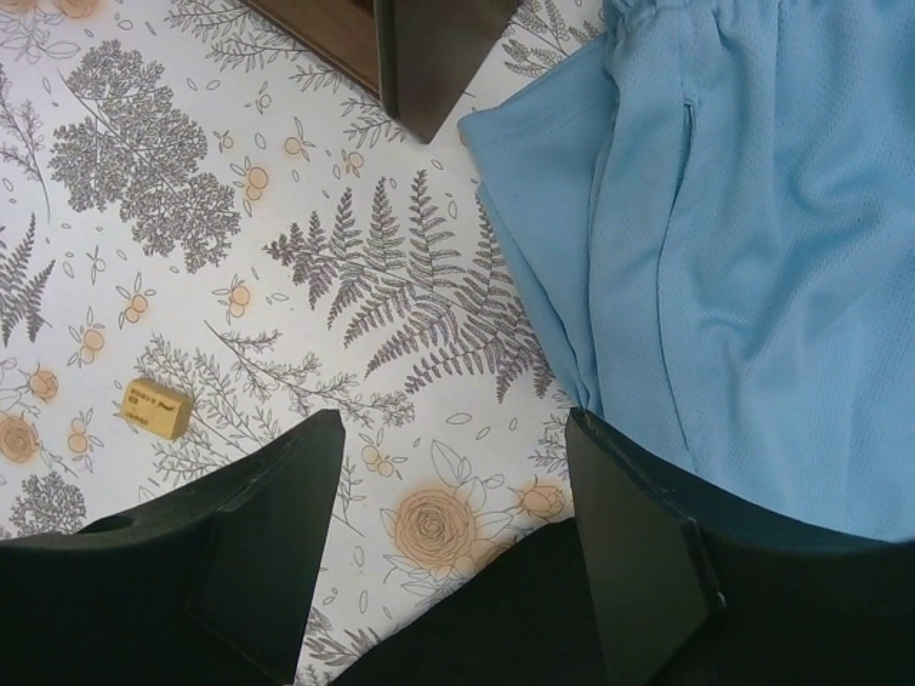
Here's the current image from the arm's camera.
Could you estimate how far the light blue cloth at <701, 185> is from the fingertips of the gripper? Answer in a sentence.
From the end effector fingertips to the light blue cloth at <701, 185> it is 5.3 in.
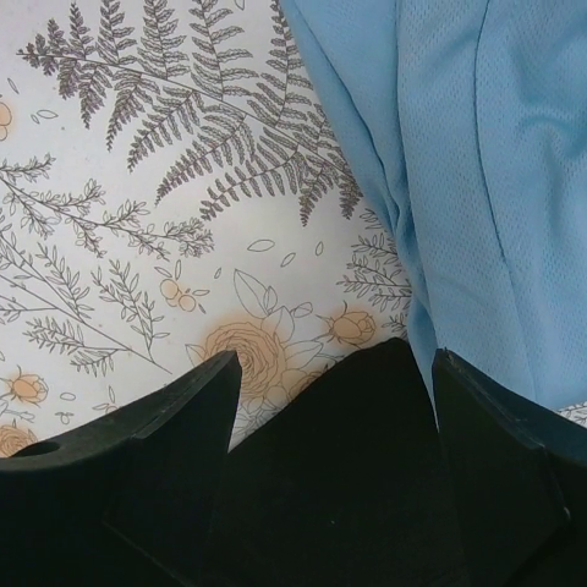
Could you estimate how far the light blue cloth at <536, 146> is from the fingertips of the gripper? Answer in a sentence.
From the end effector fingertips to the light blue cloth at <536, 146> it is 4.1 in.
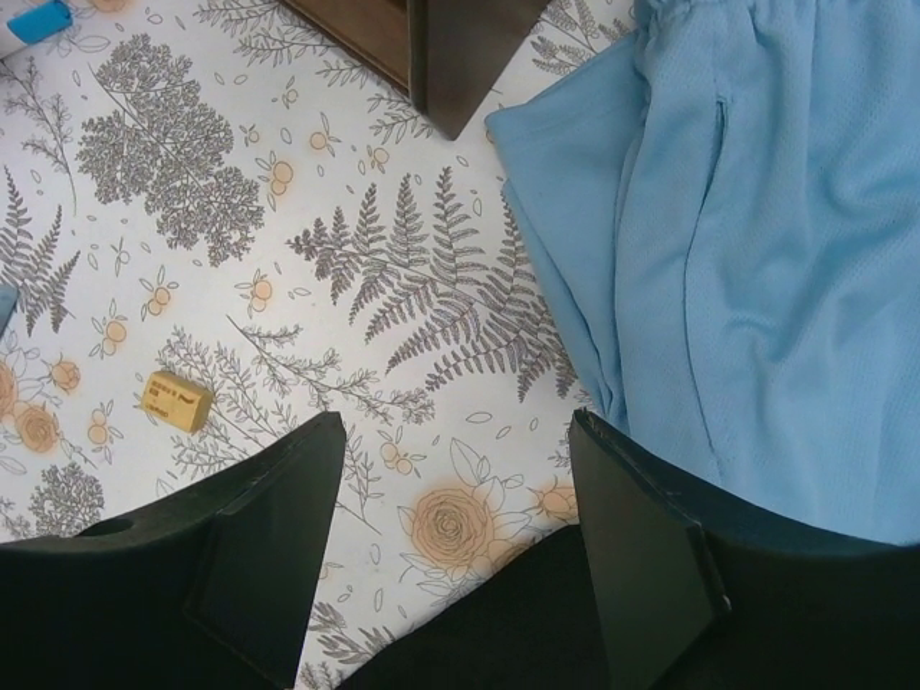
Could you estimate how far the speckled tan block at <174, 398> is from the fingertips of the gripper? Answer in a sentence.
From the end effector fingertips to the speckled tan block at <174, 398> it is 8.1 in.
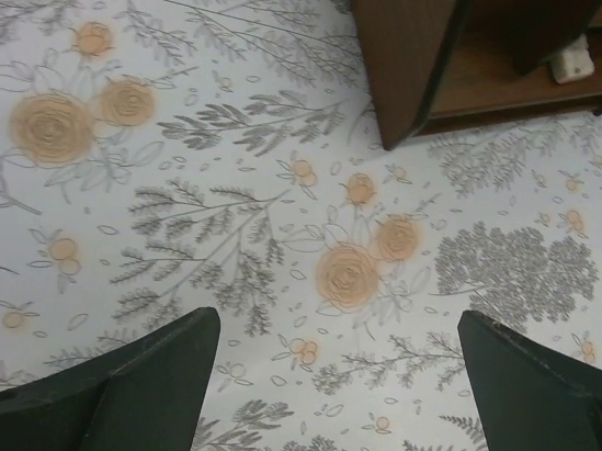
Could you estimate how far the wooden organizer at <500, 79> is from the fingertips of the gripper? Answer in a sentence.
From the end effector fingertips to the wooden organizer at <500, 79> it is 7.5 in.
